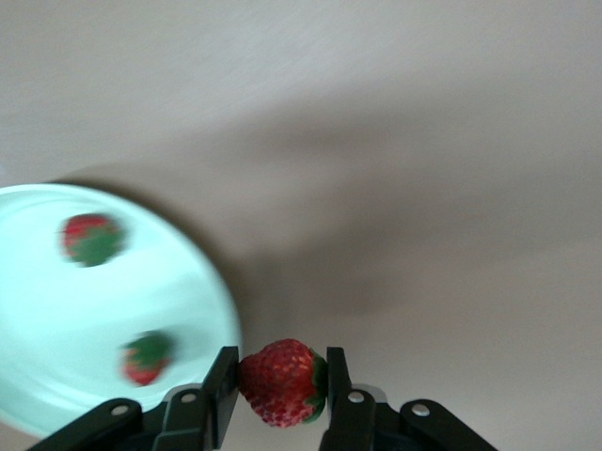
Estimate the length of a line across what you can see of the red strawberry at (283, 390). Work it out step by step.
Actual size ≈ 3.4 cm
Opposite edges: (281, 340), (285, 427)
Size in the image = √((285 − 281)² + (427 − 340)²) = 87 px
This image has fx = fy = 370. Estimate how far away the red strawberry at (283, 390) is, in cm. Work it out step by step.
Depth = focal length × actual size / size in the image = 370 × 3.4 / 87 = 14.5 cm
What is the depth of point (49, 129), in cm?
21.3
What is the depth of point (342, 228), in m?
0.232
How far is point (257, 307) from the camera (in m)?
0.252
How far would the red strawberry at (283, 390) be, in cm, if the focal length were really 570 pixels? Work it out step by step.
Depth = focal length × actual size / size in the image = 570 × 3.4 / 87 = 22.3 cm
